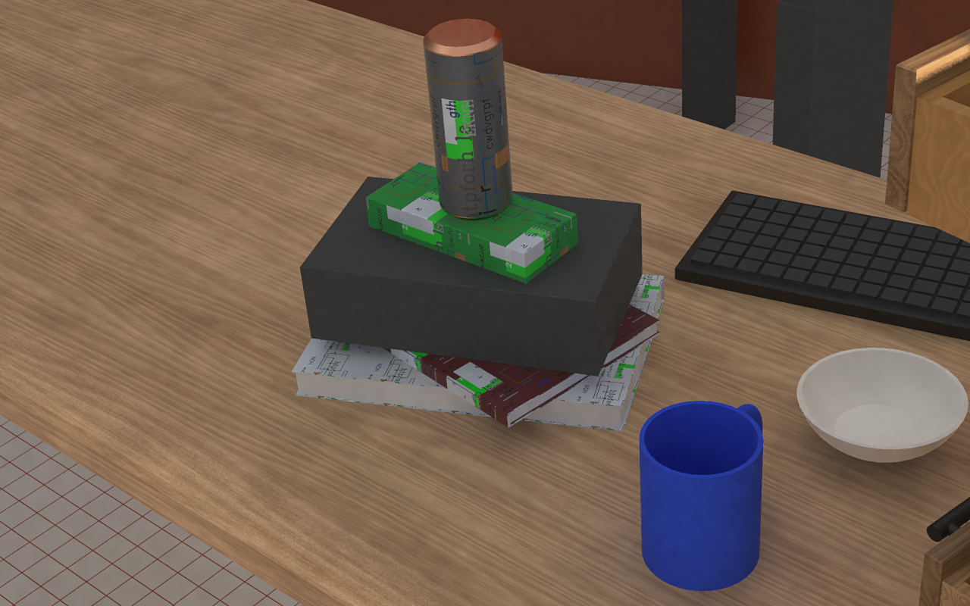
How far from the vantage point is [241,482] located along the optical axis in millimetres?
1098

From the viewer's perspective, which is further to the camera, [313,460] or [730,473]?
[313,460]

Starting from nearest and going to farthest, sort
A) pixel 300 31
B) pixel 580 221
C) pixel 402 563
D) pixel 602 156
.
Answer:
1. pixel 402 563
2. pixel 580 221
3. pixel 602 156
4. pixel 300 31

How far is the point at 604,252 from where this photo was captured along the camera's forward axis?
112.5 cm

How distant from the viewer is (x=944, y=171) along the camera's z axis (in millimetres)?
746

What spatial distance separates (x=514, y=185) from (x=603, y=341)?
33.1cm

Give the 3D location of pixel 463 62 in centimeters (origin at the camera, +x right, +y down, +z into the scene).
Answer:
(-1.4, -15.9, 105.1)

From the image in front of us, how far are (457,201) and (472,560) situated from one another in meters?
0.255

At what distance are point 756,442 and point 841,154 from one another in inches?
67.47

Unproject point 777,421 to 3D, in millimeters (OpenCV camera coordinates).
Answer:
(204, 83, 1110)

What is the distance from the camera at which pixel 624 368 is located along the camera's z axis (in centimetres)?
113.7

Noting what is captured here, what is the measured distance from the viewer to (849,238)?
4.172 ft

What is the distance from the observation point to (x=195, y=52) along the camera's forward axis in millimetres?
1698

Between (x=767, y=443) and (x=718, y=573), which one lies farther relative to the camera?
(x=767, y=443)

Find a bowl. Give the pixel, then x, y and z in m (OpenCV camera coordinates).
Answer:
[881,403], at (0.278, 0.070, 1.111)

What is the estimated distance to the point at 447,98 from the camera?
3.510ft

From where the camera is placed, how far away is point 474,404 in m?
1.112

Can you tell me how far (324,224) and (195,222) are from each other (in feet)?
0.384
